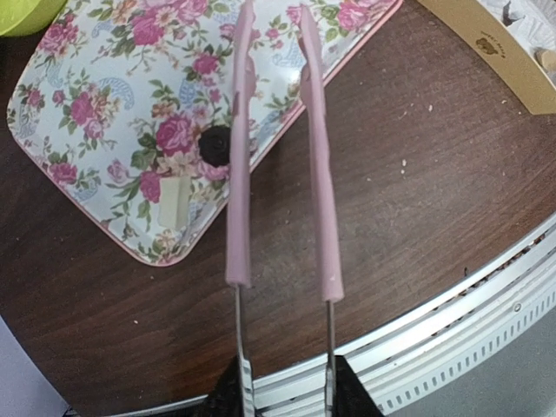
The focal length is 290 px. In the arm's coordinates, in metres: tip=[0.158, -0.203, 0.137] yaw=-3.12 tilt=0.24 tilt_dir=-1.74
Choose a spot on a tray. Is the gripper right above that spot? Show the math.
Tray: at (118, 104)
Spot straight below the gripper: (280, 254)
Gap right in the image ≈ -0.121 m
Gap up in the image ≈ 0.118 m
Image right, in the arm's axes = (cos(yaw), sin(yaw)) = (cos(-3.12), sin(-3.12)) = (-1.000, -0.022)
Image up, in the arm's axes = (-sin(yaw), cos(yaw)) = (0.022, -1.000)
Move = gap right * image right + gap up * image up = -0.121 * (-1.000, -0.022) + 0.118 * (0.022, -1.000) = (0.124, -0.115) m
Goal = tip + move = (0.158, -0.203) + (0.124, -0.115) = (0.282, -0.318) m
Distance to move = sqrt(0.124^2 + (-0.115)^2) = 0.169 m
Lined up (within 0.02 m)? 0.169 >= 0.02, so no
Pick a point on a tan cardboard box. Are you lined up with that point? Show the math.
Tan cardboard box: at (467, 17)
Spot straight below the gripper: (280, 254)
Gap right in the image ≈ 0.143 m
Gap up in the image ≈ 0.190 m
Image right, in the arm's axes = (cos(yaw), sin(yaw)) = (cos(-3.12), sin(-3.12)) = (-1.000, -0.022)
Image up, in the arm's axes = (-sin(yaw), cos(yaw)) = (0.022, -1.000)
Move = gap right * image right + gap up * image up = 0.143 * (-1.000, -0.022) + 0.190 * (0.022, -1.000) = (-0.139, -0.193) m
Goal = tip + move = (0.158, -0.203) + (-0.139, -0.193) = (0.019, -0.396) m
Distance to move = sqrt((-0.139)^2 + (-0.193)^2) = 0.238 m
Lined up (within 0.02 m)? 0.238 >= 0.02, so no
